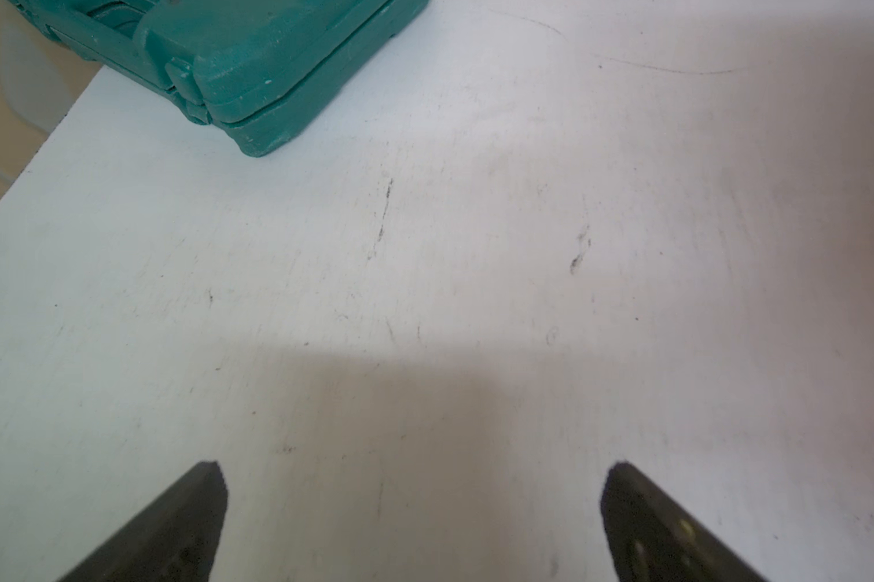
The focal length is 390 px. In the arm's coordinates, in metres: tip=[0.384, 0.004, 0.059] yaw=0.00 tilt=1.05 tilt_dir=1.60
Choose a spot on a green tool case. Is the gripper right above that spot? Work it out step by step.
Green tool case: at (240, 14)
Where the gripper would land: (421, 496)
Error right in the image: about -0.084 m
Error up in the image: about 0.188 m
Image right, in the arm's axes = (cos(yaw), sin(yaw)) = (cos(0.00), sin(0.00)) = (1.000, 0.000)
Image up, in the arm's axes = (-sin(yaw), cos(yaw)) = (0.000, 1.000)
Move = error right * image right + error up * image up = -0.084 * (1.000, 0.000) + 0.188 * (0.000, 1.000) = (-0.084, 0.188) m
Target = tip + move = (0.384, 0.004) + (-0.084, 0.188) = (0.300, 0.192) m
Distance to move = sqrt((-0.084)^2 + 0.188^2) = 0.206 m
Lined up (within 0.02 m)? 0.206 >= 0.02, so no
